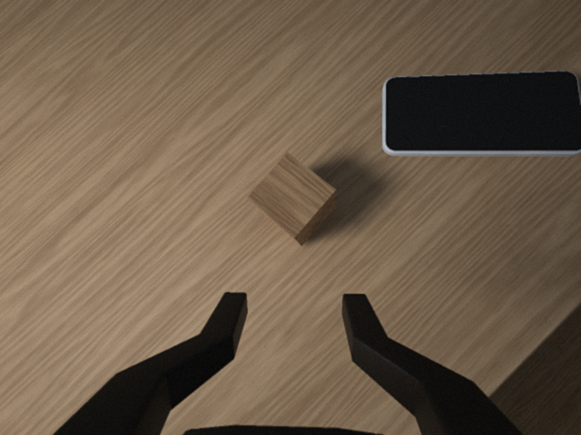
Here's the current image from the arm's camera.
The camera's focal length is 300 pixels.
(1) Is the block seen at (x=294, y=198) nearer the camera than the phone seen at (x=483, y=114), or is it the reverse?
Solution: The block.
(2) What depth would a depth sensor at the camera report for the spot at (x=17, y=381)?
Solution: Approx. 27.9 cm.
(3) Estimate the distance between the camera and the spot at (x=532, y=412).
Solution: Approx. 82.4 cm.
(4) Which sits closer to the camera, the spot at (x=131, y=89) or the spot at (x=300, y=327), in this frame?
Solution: The spot at (x=300, y=327).
